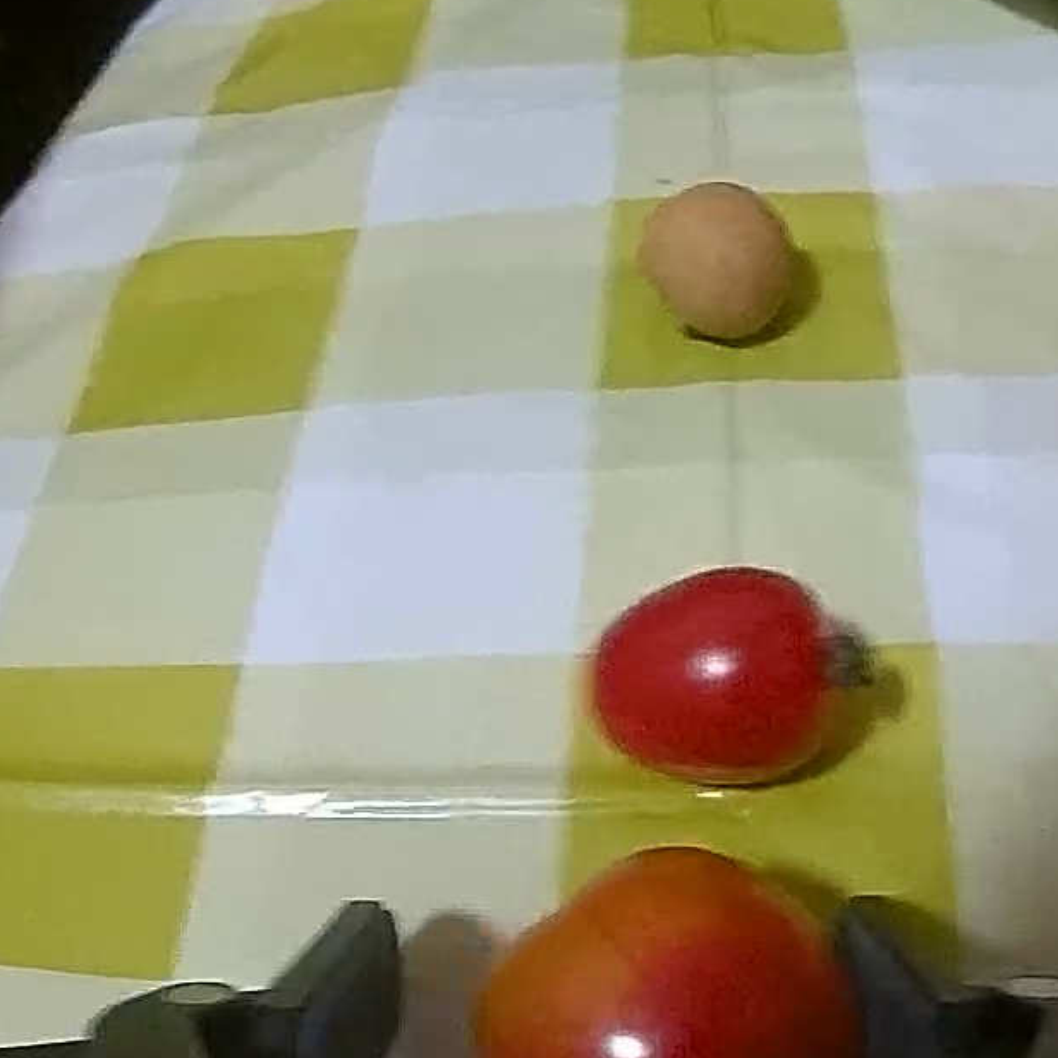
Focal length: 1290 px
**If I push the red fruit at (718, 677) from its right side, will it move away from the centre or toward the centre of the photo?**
Toward the centre.

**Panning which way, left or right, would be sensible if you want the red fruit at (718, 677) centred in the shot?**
Right.

